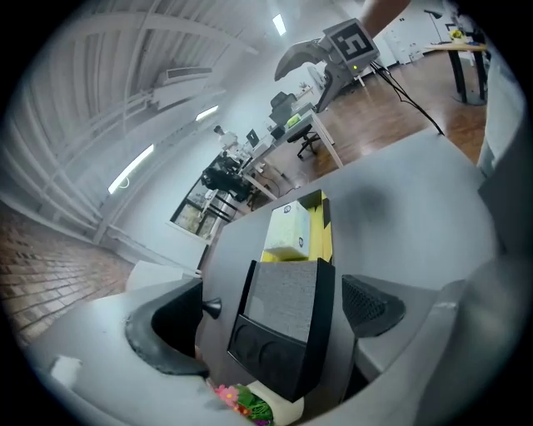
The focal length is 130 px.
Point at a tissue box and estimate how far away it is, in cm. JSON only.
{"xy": [289, 228], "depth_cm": 28.0}
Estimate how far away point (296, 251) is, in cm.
26.8
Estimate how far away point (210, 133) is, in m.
4.396
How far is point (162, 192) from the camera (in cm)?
282.4
